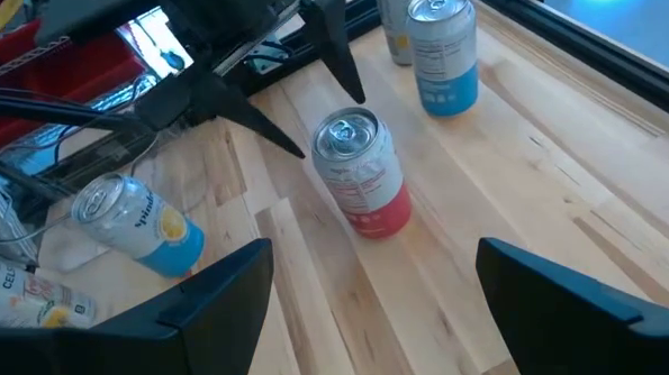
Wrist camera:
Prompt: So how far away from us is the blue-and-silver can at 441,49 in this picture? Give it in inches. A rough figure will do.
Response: 13

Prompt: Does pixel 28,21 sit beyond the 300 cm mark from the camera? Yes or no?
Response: No.

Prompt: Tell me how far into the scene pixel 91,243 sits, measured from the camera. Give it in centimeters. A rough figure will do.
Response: 50

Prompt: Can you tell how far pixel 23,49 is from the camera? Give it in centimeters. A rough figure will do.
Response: 185

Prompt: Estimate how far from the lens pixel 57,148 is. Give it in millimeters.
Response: 647

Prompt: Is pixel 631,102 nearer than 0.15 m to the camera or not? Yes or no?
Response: No.

